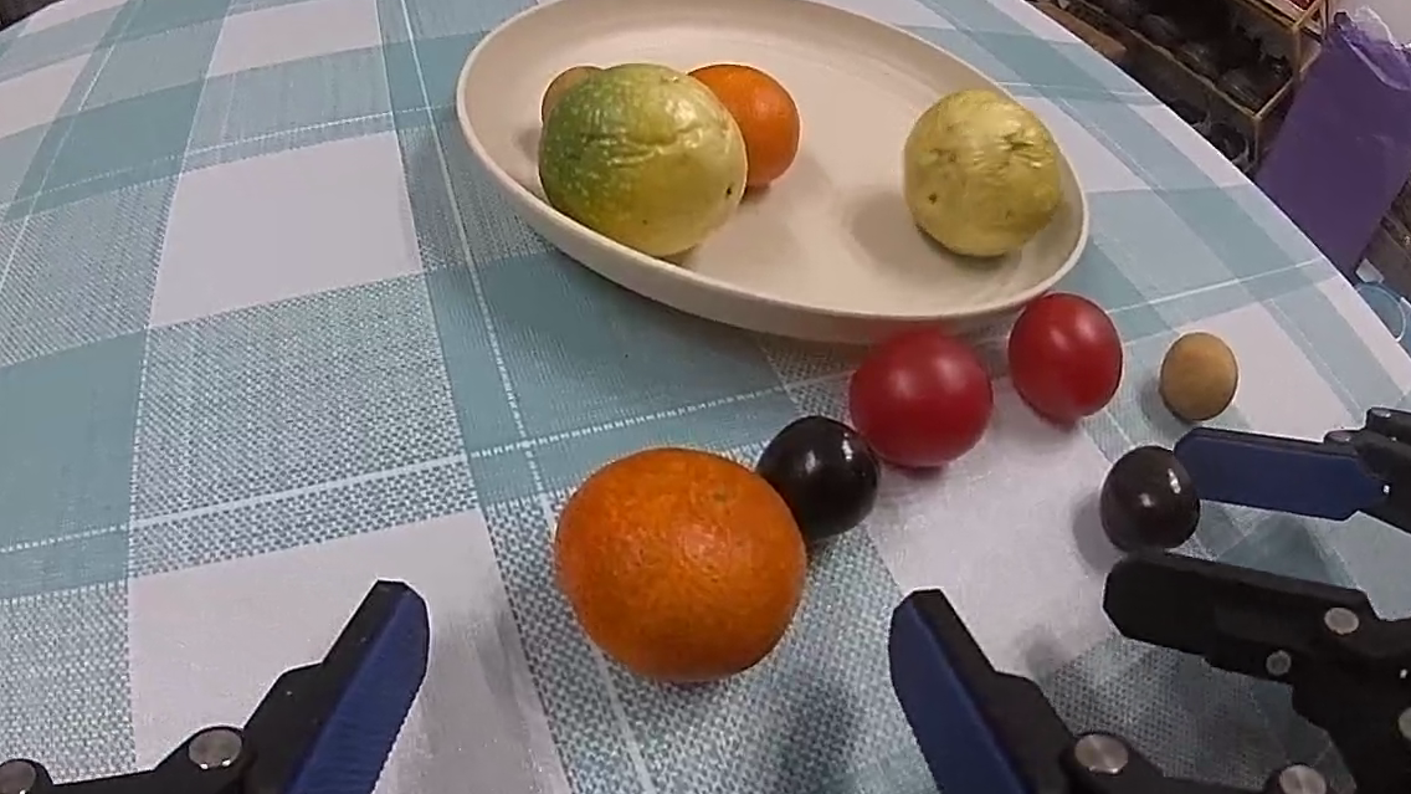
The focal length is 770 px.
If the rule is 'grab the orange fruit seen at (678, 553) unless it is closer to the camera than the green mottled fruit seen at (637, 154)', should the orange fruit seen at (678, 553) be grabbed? No.
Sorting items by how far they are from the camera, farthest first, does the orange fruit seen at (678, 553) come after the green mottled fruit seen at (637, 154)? Yes.
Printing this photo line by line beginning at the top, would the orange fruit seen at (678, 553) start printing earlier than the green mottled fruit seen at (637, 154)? No.
